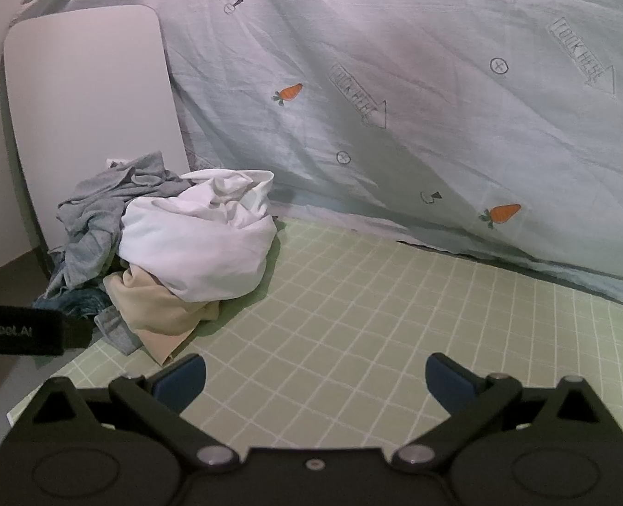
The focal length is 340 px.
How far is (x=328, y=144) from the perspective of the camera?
0.644 meters

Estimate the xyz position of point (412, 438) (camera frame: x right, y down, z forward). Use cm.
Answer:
(9.8, 17.9, 28.6)

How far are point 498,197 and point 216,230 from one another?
43.3cm

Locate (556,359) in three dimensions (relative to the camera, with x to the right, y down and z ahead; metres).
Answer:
(0.315, 0.133, 0.339)

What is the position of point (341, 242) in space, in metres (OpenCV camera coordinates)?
(0.056, -0.020, 0.643)

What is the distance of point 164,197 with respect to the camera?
46.2 centimetres

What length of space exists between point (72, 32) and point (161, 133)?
1.084ft

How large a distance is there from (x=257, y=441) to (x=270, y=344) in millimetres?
139

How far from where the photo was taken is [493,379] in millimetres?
80

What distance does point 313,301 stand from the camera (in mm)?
490

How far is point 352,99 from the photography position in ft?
1.797

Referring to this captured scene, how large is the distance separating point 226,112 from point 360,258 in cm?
44.7

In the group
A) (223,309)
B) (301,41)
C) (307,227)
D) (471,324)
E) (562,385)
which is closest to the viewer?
(562,385)

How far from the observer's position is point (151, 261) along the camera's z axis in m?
0.420

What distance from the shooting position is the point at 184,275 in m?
0.419

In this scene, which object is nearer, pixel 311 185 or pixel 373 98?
pixel 373 98

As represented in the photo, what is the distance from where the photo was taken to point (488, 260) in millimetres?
557

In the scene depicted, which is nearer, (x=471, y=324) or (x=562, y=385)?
(x=562, y=385)

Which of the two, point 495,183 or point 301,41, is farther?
point 301,41

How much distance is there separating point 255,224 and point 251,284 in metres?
0.142

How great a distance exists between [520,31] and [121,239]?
65.6 cm

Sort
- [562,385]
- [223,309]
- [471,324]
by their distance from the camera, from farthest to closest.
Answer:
1. [223,309]
2. [471,324]
3. [562,385]

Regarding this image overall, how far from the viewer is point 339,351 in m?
0.400
